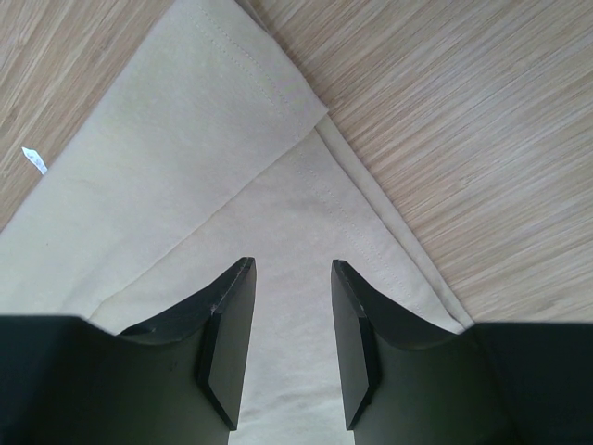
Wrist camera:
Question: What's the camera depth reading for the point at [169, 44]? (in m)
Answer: about 0.195 m

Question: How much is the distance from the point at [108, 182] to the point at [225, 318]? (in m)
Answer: about 0.191 m

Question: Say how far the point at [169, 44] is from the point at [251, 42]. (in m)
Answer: about 0.047 m

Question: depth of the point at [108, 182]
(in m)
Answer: about 0.239 m

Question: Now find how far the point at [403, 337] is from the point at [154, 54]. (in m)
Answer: about 0.200 m

